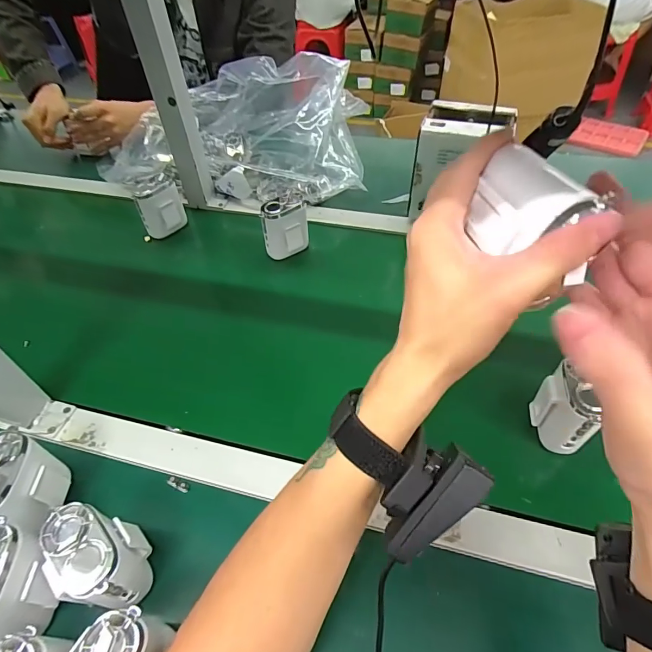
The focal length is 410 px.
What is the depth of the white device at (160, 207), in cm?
65.4
